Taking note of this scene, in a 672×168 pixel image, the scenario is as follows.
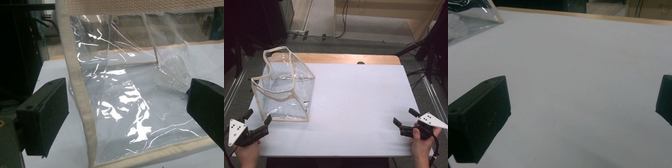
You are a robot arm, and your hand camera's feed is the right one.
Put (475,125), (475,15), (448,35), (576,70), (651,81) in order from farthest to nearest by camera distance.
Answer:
1. (475,15)
2. (448,35)
3. (576,70)
4. (651,81)
5. (475,125)

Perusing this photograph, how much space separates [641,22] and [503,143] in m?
0.442

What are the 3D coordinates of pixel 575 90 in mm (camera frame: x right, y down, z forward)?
(21, 9, 211)

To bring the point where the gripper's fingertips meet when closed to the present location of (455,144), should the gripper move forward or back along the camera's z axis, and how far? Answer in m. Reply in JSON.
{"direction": "back", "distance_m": 0.050}

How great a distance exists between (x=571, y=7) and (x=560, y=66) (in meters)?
1.737

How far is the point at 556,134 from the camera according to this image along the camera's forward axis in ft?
0.540

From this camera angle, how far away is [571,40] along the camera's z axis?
330 mm

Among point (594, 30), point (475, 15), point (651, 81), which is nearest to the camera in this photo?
point (651, 81)

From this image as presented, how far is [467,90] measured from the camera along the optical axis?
242 millimetres

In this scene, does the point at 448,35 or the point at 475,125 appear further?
the point at 448,35

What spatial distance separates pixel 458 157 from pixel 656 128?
16.7cm

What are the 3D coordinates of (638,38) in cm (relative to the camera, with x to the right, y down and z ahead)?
(16.1, -9.3, 30.0)

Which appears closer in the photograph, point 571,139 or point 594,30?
point 571,139

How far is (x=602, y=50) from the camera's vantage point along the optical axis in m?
0.284

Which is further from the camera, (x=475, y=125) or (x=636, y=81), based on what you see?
(x=636, y=81)

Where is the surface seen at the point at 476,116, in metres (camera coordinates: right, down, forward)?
(-0.034, 0.013, 0.064)

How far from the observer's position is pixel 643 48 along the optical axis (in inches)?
10.63

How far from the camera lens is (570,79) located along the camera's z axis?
0.751ft

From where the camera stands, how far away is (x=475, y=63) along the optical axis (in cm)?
30.1

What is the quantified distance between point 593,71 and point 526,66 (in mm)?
118

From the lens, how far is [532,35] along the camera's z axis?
37.1cm

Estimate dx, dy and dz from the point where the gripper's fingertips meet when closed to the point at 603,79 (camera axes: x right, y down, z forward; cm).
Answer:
(4.5, -1.2, 10.8)

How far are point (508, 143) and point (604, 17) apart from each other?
0.443 metres

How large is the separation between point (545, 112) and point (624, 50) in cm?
18.8

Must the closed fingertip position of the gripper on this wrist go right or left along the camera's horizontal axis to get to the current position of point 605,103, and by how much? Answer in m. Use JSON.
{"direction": "right", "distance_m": 0.039}

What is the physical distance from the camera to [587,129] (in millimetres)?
163

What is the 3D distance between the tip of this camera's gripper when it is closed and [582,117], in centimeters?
7.3
